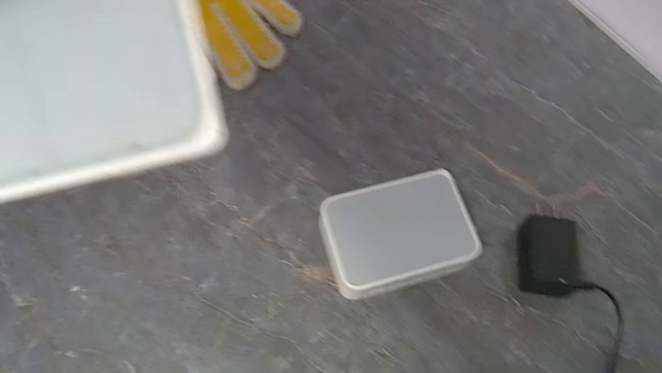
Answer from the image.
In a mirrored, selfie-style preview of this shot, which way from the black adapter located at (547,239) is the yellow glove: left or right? right
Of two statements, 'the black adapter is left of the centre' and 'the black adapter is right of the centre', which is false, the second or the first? the first
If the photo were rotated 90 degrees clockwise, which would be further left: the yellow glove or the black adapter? the black adapter
